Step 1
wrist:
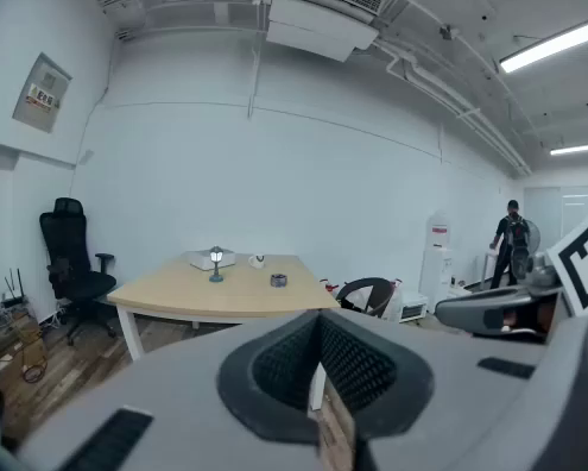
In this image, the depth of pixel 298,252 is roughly 1.7 meters.
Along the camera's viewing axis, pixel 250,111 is 1.4 meters out.
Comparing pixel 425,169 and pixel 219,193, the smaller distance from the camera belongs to pixel 219,193.
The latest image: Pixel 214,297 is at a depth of 0.8 meters.
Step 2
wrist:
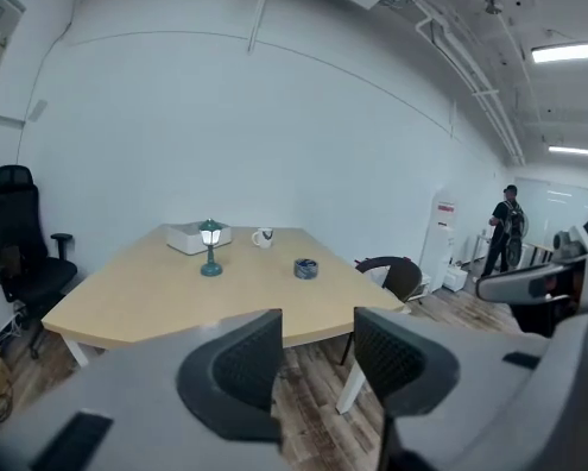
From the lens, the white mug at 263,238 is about 0.9 meters away.
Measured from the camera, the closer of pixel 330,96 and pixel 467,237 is pixel 330,96.
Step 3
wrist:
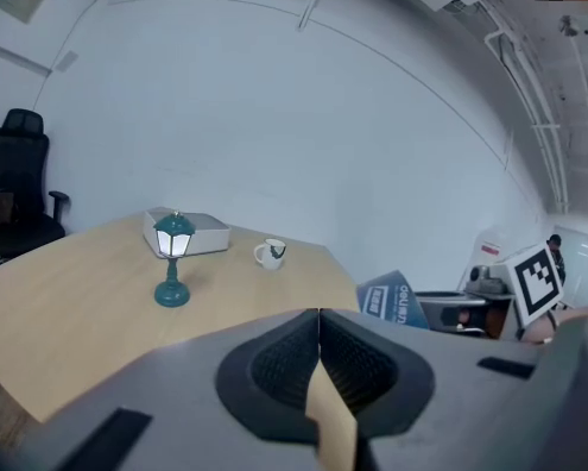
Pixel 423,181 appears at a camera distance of 1.1 meters.
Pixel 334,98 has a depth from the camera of 0.8 meters.
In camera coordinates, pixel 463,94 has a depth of 0.9 meters.
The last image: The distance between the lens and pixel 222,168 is 0.9 meters.
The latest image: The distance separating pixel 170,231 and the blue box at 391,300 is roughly 0.3 meters.
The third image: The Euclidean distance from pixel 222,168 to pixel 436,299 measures 1.0 meters.
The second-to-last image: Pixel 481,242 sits 2.8 meters from the camera.
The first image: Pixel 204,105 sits 1.4 meters from the camera.
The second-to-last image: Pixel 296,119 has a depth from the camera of 1.1 meters.
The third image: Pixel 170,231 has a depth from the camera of 0.3 meters.
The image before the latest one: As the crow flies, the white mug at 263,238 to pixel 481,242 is 4.7 meters.
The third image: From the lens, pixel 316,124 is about 0.9 meters away.
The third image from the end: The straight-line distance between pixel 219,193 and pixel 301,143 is 0.9 meters.
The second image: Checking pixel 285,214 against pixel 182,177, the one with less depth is pixel 182,177.
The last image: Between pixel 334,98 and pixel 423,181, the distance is 0.9 meters.
